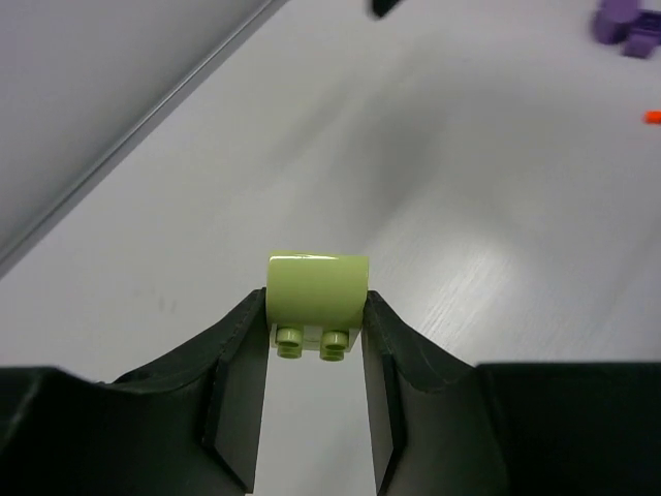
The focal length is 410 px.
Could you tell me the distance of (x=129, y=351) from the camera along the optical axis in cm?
46.1

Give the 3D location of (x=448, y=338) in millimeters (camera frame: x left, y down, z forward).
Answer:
(-114, 90, 404)

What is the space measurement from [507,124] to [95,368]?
0.562 metres

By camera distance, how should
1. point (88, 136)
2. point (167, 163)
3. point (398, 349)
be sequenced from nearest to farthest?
point (398, 349)
point (167, 163)
point (88, 136)

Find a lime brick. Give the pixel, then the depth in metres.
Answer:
[318, 288], 0.133 metres

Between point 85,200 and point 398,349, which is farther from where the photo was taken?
point 85,200

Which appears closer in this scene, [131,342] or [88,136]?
[131,342]

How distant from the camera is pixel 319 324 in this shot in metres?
0.136

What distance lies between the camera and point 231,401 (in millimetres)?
81

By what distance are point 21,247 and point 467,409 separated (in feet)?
2.244

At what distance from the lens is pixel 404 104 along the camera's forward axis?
522 millimetres

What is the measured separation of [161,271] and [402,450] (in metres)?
0.487

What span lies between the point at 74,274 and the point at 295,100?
0.370 meters

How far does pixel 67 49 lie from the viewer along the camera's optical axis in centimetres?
51.9

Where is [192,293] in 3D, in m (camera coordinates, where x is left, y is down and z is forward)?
(0.167, 0.054, 0.474)

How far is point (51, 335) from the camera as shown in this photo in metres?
0.488

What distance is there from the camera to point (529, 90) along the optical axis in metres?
0.496

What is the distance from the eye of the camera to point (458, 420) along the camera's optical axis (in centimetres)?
4.0
